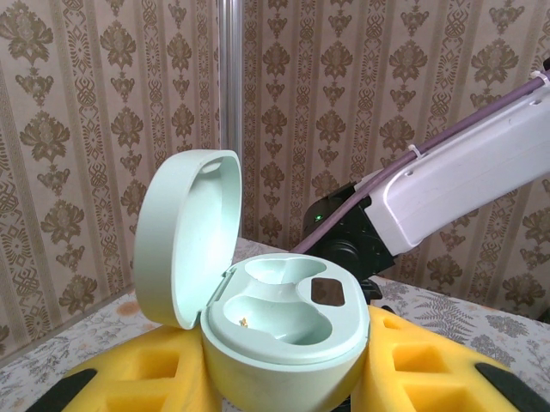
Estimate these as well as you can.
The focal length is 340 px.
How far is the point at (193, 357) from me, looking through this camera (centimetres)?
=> 7.1
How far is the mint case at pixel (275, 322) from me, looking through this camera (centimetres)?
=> 8.8
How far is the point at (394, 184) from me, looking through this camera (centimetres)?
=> 25.1
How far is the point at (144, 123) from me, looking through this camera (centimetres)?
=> 63.4
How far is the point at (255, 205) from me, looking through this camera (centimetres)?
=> 89.7
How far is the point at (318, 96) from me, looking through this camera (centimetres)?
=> 72.8
